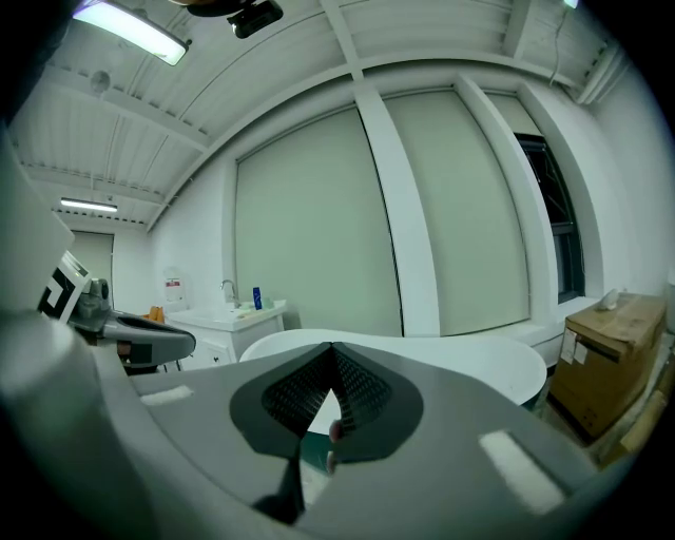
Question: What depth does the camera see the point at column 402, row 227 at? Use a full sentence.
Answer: In this image, the depth of the point at column 402, row 227 is roughly 871 millimeters.

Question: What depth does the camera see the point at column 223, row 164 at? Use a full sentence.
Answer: In this image, the depth of the point at column 223, row 164 is roughly 1431 millimeters.

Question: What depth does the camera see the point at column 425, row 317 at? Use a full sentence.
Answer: In this image, the depth of the point at column 425, row 317 is roughly 815 millimeters.

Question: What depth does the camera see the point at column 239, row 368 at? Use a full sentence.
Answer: In this image, the depth of the point at column 239, row 368 is roughly 65 millimeters.

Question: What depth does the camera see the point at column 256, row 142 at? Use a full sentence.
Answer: In this image, the depth of the point at column 256, row 142 is roughly 1384 millimeters.

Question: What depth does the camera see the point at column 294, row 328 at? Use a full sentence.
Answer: In this image, the depth of the point at column 294, row 328 is roughly 1238 millimeters.

